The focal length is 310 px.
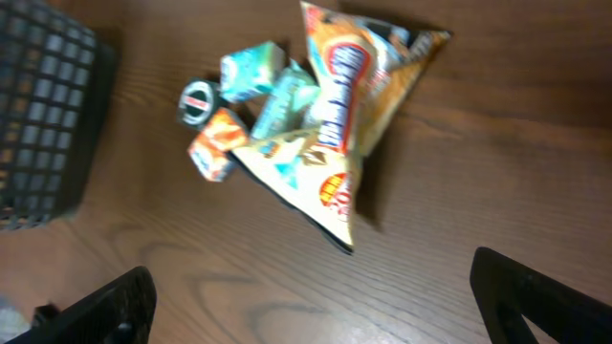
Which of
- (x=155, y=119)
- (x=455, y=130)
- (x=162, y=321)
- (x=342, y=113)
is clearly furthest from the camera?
(x=155, y=119)

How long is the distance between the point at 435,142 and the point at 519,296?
0.209 metres

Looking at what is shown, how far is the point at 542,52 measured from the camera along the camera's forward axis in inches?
9.27

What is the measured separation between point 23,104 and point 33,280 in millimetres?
370

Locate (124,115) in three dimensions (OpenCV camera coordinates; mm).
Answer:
(-298, -93, 515)

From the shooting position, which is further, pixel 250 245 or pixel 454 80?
pixel 250 245

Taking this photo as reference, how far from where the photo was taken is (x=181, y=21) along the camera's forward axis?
1.549 ft

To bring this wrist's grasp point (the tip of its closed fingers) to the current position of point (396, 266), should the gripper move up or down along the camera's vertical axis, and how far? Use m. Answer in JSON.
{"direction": "down", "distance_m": 0.048}

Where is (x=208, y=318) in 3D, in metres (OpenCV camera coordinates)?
(-0.112, 0.176, 0.367)

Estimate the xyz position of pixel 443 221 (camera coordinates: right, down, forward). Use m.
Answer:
(0.115, 0.042, 0.254)

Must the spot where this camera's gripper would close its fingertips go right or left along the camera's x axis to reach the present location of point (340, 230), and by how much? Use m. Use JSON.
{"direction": "right", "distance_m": 0.030}

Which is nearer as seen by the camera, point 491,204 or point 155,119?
point 491,204

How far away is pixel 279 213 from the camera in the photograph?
336mm

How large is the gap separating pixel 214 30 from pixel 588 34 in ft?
1.318

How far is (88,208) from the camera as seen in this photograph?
0.536 meters

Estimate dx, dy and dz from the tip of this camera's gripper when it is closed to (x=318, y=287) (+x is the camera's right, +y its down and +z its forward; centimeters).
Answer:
(1.5, 7.9, 20.7)

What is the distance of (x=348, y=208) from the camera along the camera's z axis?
0.784ft

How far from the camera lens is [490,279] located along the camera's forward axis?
85 millimetres

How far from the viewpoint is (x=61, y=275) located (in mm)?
551

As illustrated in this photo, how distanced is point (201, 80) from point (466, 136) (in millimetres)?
309

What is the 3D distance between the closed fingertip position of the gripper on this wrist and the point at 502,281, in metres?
0.054

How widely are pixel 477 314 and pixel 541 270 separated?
0.182ft

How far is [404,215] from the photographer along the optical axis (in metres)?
0.270

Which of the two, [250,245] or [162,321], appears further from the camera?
[162,321]

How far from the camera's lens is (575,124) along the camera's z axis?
220 mm

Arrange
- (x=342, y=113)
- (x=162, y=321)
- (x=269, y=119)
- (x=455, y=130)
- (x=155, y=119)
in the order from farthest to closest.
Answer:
(x=155, y=119) > (x=162, y=321) > (x=269, y=119) > (x=455, y=130) > (x=342, y=113)

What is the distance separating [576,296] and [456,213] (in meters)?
0.195
